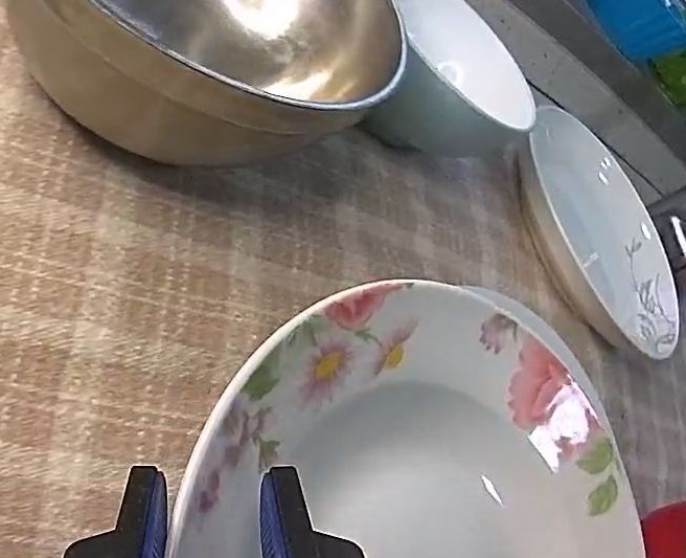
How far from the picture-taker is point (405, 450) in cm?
17.9

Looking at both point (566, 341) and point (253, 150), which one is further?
point (566, 341)

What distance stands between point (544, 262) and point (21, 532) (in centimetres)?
31.4

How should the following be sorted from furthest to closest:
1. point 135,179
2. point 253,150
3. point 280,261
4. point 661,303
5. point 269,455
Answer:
point 661,303
point 280,261
point 135,179
point 253,150
point 269,455

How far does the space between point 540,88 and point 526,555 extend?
0.489 m

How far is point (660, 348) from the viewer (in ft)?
1.301

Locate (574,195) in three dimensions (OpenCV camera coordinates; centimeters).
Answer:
(16.9, -6.1, 44.3)

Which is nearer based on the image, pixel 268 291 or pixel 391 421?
pixel 391 421

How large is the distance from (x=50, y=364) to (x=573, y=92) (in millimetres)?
564

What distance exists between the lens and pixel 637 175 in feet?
2.270

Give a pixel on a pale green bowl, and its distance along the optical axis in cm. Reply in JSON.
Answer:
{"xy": [458, 64], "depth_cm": 33.2}

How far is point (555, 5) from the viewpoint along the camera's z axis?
50.8 cm

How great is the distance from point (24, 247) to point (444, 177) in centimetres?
22.6

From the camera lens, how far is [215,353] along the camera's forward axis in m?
0.207

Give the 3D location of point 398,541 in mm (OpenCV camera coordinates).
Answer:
(18, 74, 172)

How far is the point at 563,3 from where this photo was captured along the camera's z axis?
1.662 feet

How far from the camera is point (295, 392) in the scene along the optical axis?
146mm

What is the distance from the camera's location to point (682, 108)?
635 millimetres

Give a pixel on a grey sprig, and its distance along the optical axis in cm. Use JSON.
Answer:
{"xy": [658, 324], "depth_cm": 42.2}
